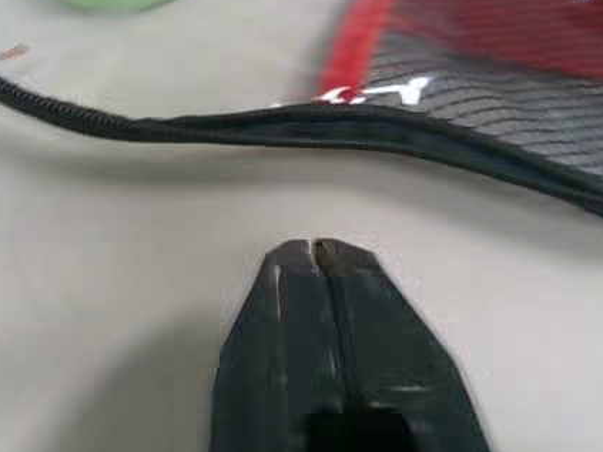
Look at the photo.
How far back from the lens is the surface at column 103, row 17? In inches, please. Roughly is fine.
6 inches

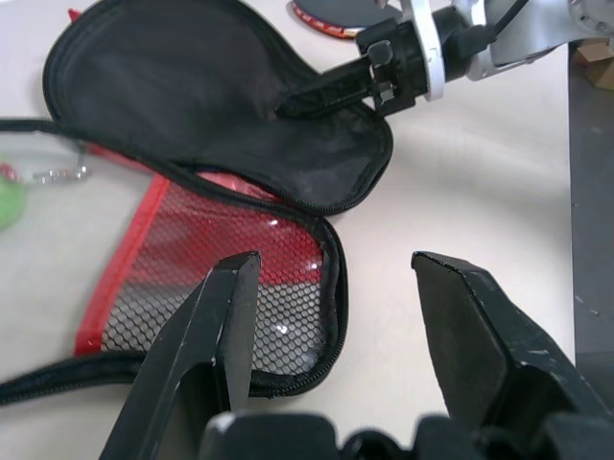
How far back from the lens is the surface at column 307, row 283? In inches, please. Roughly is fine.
8 inches

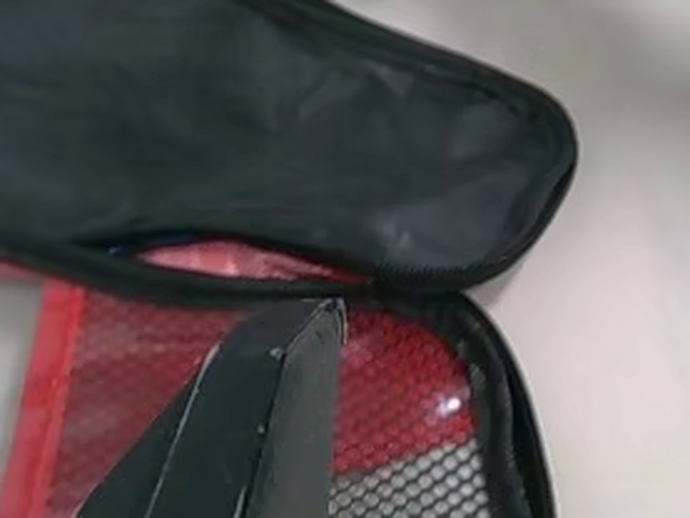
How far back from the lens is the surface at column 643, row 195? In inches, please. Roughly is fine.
12 inches

